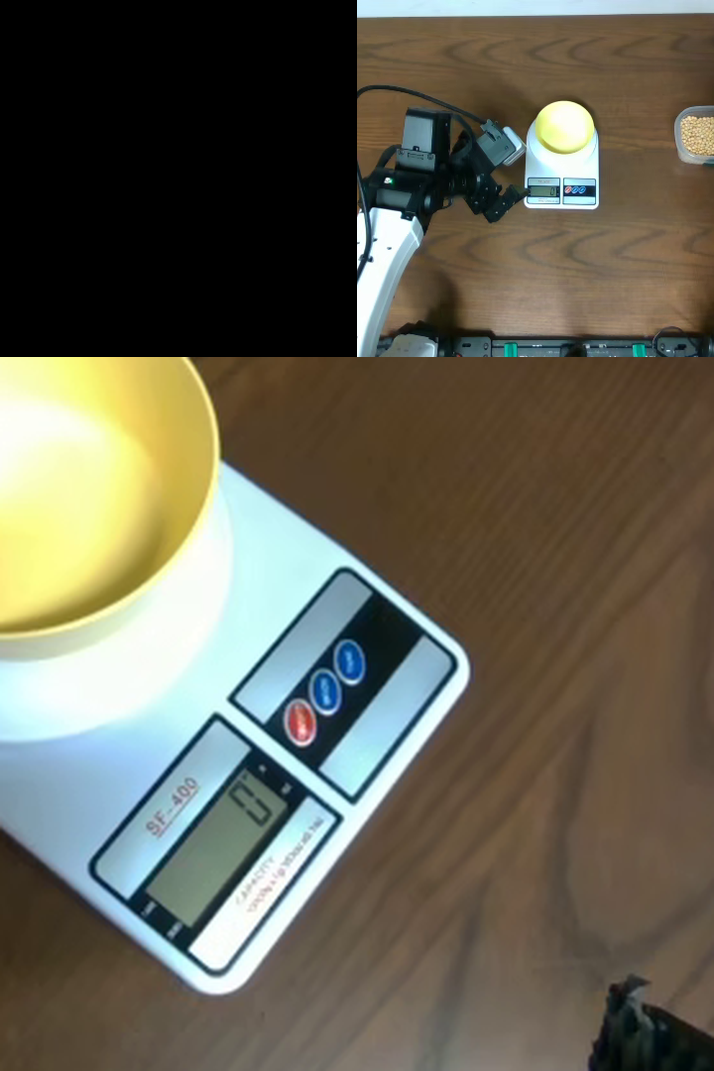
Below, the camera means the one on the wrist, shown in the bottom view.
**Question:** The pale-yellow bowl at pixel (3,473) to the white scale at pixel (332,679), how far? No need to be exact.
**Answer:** approx 13cm

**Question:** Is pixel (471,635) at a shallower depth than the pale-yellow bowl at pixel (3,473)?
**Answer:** no

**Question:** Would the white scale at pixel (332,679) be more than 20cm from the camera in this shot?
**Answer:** yes

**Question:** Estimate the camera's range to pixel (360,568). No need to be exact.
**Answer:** Pixel (360,568) sits about 31cm away.

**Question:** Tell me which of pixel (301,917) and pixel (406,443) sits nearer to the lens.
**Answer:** Looks like pixel (301,917).

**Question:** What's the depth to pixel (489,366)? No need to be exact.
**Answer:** Roughly 38cm from the viewpoint.

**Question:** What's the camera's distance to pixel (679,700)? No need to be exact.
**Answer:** I'd say 35cm.

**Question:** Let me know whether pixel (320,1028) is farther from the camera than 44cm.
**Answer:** no

